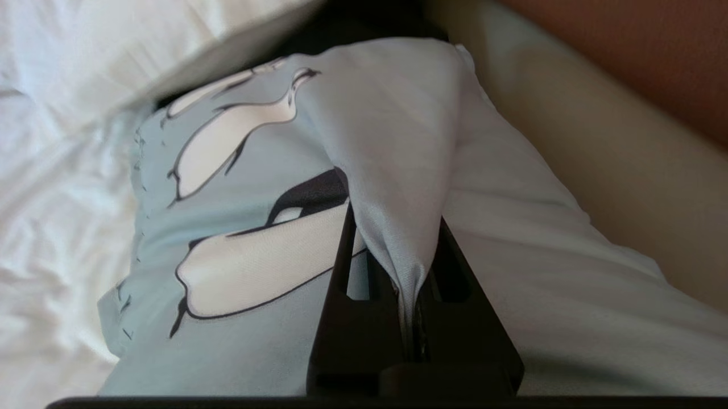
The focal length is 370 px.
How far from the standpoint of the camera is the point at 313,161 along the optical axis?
15.1 centimetres

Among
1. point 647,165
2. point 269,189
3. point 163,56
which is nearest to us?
point 269,189

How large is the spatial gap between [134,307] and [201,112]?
0.13m

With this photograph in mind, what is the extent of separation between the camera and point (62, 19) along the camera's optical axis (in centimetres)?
46.1

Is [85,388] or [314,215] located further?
[85,388]

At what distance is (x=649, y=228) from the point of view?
259 millimetres

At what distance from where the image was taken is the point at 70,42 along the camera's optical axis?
1.389 feet

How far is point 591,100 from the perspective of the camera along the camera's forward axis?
0.33 meters

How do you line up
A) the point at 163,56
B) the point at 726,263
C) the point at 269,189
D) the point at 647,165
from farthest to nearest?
the point at 163,56
the point at 647,165
the point at 726,263
the point at 269,189

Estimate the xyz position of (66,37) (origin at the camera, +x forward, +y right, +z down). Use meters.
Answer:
(0.470, -0.387, -0.221)

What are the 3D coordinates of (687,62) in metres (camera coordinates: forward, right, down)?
(0.245, 0.220, -0.099)

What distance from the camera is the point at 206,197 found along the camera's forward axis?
0.18 m

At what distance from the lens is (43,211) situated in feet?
1.50

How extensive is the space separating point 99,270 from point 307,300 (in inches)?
15.47

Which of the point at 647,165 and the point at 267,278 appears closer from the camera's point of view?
the point at 267,278

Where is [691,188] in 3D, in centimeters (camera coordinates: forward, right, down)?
(25.5, 23.1, -1.3)

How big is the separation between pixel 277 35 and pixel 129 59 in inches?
6.83

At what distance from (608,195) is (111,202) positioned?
0.54 meters

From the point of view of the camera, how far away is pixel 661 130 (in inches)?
11.10

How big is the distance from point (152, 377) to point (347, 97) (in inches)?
5.22

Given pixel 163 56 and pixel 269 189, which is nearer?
pixel 269 189

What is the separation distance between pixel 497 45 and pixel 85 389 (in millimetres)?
552

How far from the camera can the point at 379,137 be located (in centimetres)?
14.2
